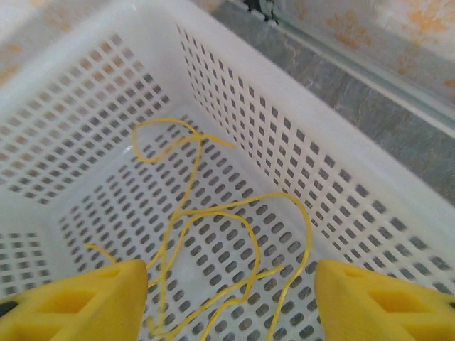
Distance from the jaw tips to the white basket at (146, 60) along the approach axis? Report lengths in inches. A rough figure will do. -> ~7 inches
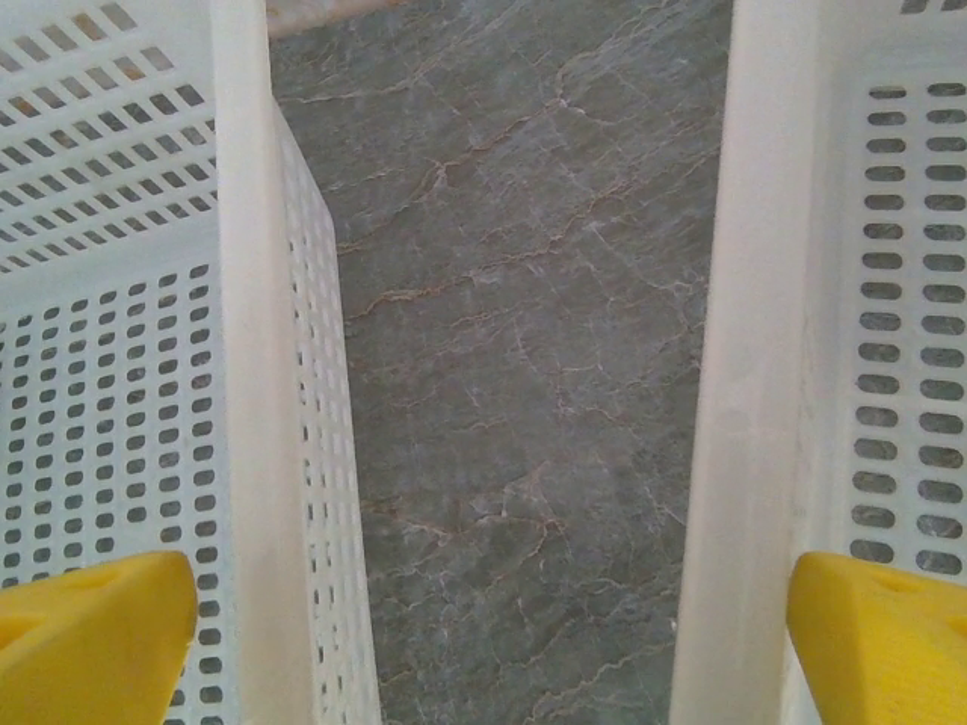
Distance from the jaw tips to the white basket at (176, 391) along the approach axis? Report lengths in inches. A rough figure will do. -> ~5 inches
